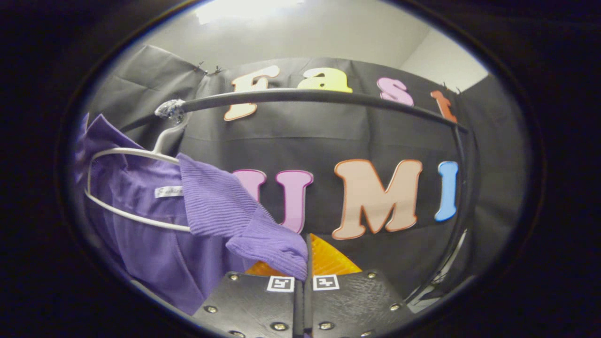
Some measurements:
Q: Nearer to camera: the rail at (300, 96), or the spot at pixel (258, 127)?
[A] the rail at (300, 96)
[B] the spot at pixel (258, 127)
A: A
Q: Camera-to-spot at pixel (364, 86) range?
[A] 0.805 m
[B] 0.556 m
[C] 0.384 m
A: B
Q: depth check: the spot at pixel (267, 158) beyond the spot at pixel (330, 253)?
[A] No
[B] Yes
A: B
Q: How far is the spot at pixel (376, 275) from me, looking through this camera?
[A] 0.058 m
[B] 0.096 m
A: A
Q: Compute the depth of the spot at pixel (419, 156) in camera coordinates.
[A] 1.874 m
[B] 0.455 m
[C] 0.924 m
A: B
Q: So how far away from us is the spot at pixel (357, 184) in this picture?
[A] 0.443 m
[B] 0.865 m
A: A
